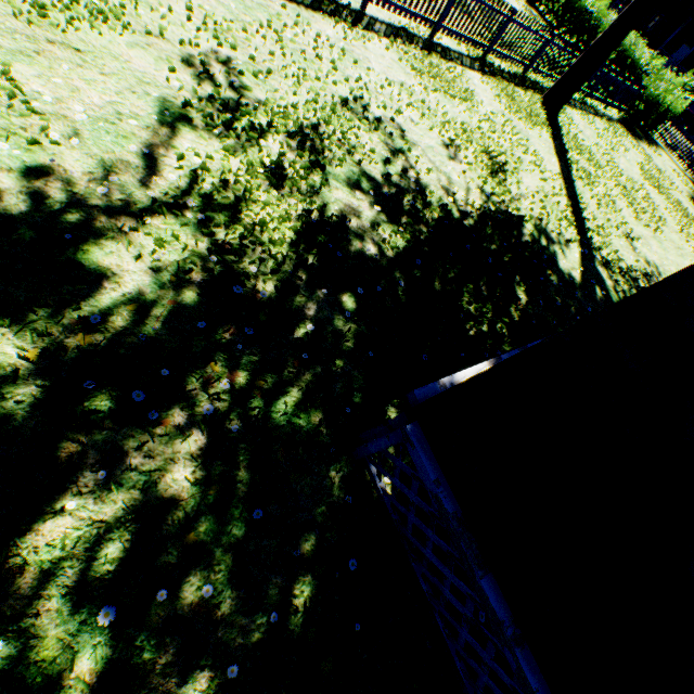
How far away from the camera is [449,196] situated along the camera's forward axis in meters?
6.39

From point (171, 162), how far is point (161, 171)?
0.22 meters

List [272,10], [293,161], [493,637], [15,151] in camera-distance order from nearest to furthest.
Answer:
[493,637] < [15,151] < [293,161] < [272,10]

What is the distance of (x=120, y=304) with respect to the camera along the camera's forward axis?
9.86ft

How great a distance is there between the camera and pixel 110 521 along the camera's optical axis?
235 cm

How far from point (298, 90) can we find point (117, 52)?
2574mm

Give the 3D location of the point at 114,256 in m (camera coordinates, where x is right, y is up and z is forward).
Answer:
(-2.12, 0.83, 3.17)

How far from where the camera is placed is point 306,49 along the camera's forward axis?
21.3 feet

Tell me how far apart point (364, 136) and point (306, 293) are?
3.78 metres

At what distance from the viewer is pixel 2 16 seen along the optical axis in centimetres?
380

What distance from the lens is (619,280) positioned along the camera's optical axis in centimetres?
812

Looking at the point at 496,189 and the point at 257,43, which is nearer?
the point at 257,43

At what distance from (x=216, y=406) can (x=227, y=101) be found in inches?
172

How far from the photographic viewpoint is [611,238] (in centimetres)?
927

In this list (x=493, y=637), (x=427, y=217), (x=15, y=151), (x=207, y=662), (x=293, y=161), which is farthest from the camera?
(x=427, y=217)

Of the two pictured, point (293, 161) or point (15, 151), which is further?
point (293, 161)

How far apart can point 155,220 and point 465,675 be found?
4920 mm

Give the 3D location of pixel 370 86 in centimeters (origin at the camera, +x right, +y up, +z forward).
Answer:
(47, 525, 698)

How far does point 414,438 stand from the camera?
2.42 m

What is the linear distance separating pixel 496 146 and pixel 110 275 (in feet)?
29.6

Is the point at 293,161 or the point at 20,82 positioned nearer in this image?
the point at 20,82

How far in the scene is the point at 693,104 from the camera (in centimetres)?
2633

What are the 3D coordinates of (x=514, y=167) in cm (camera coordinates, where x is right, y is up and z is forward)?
(399, 427, 827)
